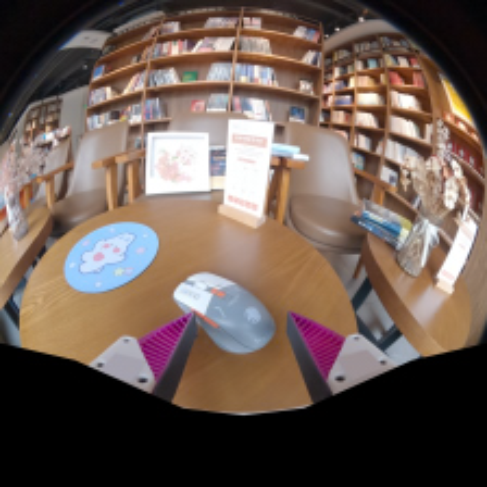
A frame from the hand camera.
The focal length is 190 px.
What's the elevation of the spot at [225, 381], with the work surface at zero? It's 0.0 centimetres up.
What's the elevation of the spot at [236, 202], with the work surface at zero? Its height is 3.2 centimetres.
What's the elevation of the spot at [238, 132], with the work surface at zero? Its height is 18.6 centimetres.
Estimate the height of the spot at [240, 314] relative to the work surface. It's 3.5 centimetres up.
